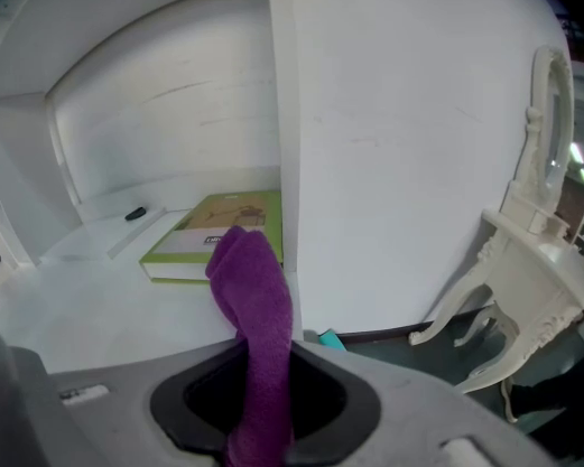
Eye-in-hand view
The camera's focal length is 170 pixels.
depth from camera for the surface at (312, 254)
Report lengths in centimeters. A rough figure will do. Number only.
48

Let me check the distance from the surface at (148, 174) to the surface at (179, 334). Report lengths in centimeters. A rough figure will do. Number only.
41

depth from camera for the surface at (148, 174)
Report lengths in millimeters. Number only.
327

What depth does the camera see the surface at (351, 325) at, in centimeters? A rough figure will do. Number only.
68

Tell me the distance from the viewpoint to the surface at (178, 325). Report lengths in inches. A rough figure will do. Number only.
5

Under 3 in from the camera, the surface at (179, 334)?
no

